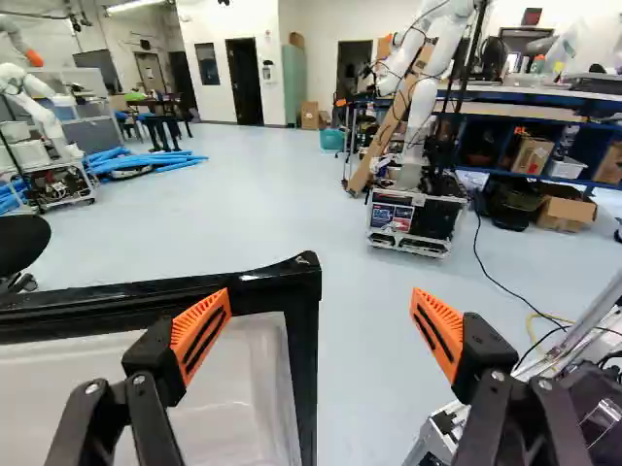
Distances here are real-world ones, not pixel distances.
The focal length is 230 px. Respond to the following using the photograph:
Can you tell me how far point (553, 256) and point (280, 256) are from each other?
192.7cm

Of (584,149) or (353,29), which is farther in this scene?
(353,29)

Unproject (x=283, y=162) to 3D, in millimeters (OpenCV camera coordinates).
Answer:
(-580, -1242, 3561)

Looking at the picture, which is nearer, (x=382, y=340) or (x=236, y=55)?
(x=382, y=340)

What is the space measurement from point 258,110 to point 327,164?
15.504 ft

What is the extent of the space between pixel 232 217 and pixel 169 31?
9.005m

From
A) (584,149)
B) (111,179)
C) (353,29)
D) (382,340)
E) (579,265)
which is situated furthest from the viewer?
(353,29)

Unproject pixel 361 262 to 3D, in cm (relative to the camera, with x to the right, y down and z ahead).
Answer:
(26.4, 12.8, 152.9)

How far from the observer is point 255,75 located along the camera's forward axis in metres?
6.347

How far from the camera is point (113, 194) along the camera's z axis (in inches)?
95.65

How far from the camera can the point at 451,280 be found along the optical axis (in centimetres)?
139.9

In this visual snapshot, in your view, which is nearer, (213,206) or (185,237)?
(185,237)

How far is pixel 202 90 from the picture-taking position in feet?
22.965

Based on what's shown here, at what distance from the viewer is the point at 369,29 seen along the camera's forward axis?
5762 mm

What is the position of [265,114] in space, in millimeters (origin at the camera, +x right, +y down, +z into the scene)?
(-1609, -3771, 6718)

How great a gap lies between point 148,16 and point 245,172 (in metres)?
8.068

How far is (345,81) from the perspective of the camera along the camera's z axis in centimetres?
648.5

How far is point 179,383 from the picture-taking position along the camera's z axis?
11.8 cm

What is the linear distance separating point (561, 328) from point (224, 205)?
8.275 ft

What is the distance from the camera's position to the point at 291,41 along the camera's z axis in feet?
19.867

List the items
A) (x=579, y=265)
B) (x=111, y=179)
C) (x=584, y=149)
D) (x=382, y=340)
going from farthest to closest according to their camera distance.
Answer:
(x=111, y=179) → (x=584, y=149) → (x=579, y=265) → (x=382, y=340)

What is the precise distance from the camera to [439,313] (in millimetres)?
143

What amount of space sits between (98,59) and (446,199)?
9.178m
